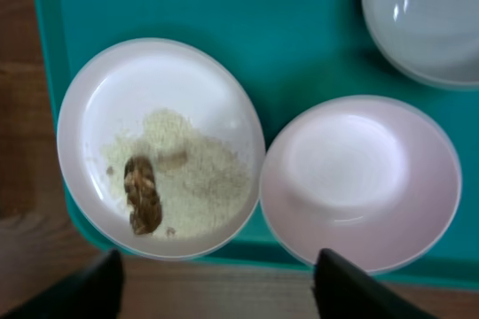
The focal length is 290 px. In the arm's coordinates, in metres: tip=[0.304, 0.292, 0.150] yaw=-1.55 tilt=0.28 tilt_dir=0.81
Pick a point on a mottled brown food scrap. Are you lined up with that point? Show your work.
Mottled brown food scrap: at (143, 196)
Spot straight below the gripper: (255, 160)
Error right in the image ~ -0.095 m
Error up in the image ~ -0.034 m
Image right, in the arm's axes = (cos(yaw), sin(yaw)) = (cos(-1.55), sin(-1.55)) = (0.021, -1.000)
Image up, in the arm's axes = (-sin(yaw), cos(yaw)) = (1.000, 0.021)
Move = error right * image right + error up * image up = -0.095 * (0.021, -1.000) + (-0.034) * (1.000, 0.021) = (-0.036, 0.094) m
New position = tip + move = (0.304, 0.292) + (-0.036, 0.094) = (0.268, 0.386) m
Distance to move = sqrt((-0.036)**2 + 0.094**2) = 0.101 m
Lined up (within 0.02 m)? 0.101 >= 0.02, so no
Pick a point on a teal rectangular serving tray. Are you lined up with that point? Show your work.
Teal rectangular serving tray: at (293, 45)
Spot straight below the gripper: (255, 160)
Error right in the image ~ 0.026 m
Error up in the image ~ 0.088 m
Image right, in the arm's axes = (cos(yaw), sin(yaw)) = (cos(-1.55), sin(-1.55)) = (0.021, -1.000)
Image up, in the arm's axes = (-sin(yaw), cos(yaw)) = (1.000, 0.021)
Move = error right * image right + error up * image up = 0.026 * (0.021, -1.000) + 0.088 * (1.000, 0.021) = (0.089, -0.024) m
New position = tip + move = (0.304, 0.292) + (0.089, -0.024) = (0.393, 0.268) m
Distance to move = sqrt(0.089**2 + (-0.024)**2) = 0.092 m
Lined up (within 0.02 m)? 0.092 >= 0.02, so no
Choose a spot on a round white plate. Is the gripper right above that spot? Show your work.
Round white plate: at (151, 74)
Spot straight below the gripper: (255, 160)
Error right in the image ~ -0.090 m
Error up in the image ~ 0.068 m
Image right, in the arm's axes = (cos(yaw), sin(yaw)) = (cos(-1.55), sin(-1.55)) = (0.021, -1.000)
Image up, in the arm's axes = (-sin(yaw), cos(yaw)) = (1.000, 0.021)
Move = error right * image right + error up * image up = -0.090 * (0.021, -1.000) + 0.068 * (1.000, 0.021) = (0.066, 0.091) m
New position = tip + move = (0.304, 0.292) + (0.066, 0.091) = (0.370, 0.383) m
Distance to move = sqrt(0.066**2 + 0.091**2) = 0.112 m
Lined up (within 0.02 m)? 0.112 >= 0.02, so no
